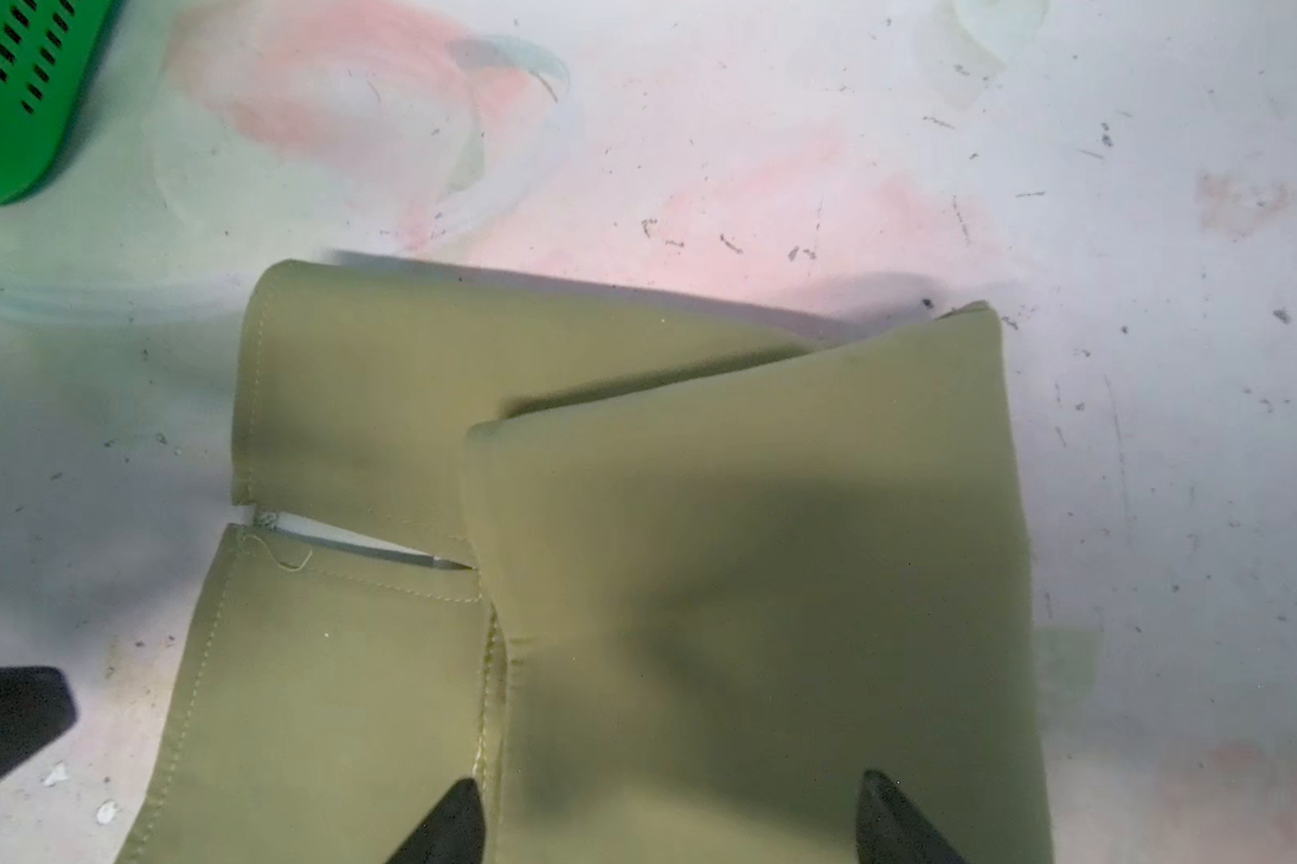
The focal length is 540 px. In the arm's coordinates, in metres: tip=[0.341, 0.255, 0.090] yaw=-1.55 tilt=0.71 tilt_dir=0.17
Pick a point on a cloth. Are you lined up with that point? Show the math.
Cloth: at (737, 616)
Going straight down, the gripper lands at: (679, 738)
Error right in the picture ≈ 0.016 m
Error up in the picture ≈ 0.030 m
Picture right, in the arm's axes = (cos(yaw), sin(yaw)) = (cos(-1.55), sin(-1.55)) = (0.021, -1.000)
Picture up, in the arm's axes = (-sin(yaw), cos(yaw)) = (1.000, 0.021)
Move = error right × picture right + error up × picture up = 0.016 × (0.021, -1.000) + 0.030 × (1.000, 0.021) = (0.030, -0.015) m
New position = tip + move = (0.341, 0.255) + (0.030, -0.015) = (0.371, 0.240) m
Distance to move = √(0.030² + (-0.015)²) = 0.034 m
Lined up (within 0.02 m)? 0.034 ≥ 0.02, so no
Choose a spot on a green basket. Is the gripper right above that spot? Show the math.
Green basket: at (23, 33)
Going straight down, the gripper lands at: (679, 738)
Error right in the picture ≈ -0.244 m
Error up in the picture ≈ 0.228 m
Picture right, in the arm's axes = (cos(yaw), sin(yaw)) = (cos(-1.55), sin(-1.55)) = (0.021, -1.000)
Picture up, in the arm's axes = (-sin(yaw), cos(yaw)) = (1.000, 0.021)
Move = error right × picture right + error up × picture up = -0.244 × (0.021, -1.000) + 0.228 × (1.000, 0.021) = (0.223, 0.249) m
New position = tip + move = (0.341, 0.255) + (0.223, 0.249) = (0.564, 0.504) m
Distance to move = √(0.223² + 0.249²) = 0.334 m
Lined up (within 0.02 m)? 0.334 ≥ 0.02, so no
